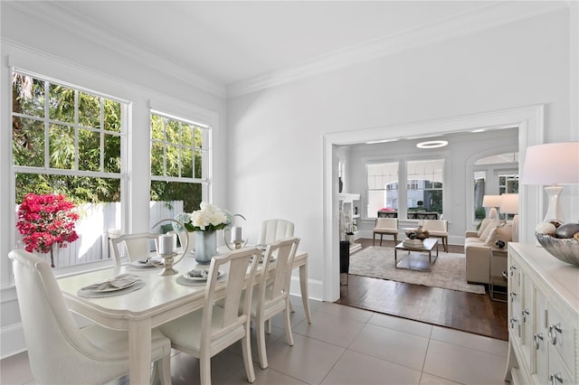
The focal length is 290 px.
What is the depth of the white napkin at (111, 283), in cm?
182.2
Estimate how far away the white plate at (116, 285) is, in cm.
175.9
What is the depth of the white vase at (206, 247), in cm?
255.9
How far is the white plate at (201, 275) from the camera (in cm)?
198.6
